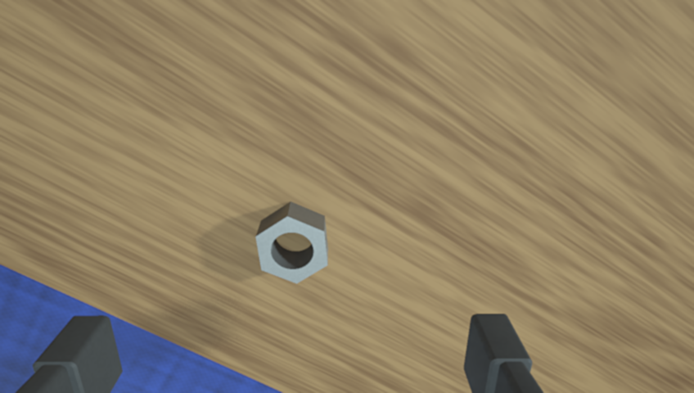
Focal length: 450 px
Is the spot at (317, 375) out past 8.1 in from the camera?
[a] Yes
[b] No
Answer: b
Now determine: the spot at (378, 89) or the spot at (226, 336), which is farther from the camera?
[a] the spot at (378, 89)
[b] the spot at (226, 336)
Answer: b
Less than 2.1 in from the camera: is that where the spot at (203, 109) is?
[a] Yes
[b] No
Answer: b
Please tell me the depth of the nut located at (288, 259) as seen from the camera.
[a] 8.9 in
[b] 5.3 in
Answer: b
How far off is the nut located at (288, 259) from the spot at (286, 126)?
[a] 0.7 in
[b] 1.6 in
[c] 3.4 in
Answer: b
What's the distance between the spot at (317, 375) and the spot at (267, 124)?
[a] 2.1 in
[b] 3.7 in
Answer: b
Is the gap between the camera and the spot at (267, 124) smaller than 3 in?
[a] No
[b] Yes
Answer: a
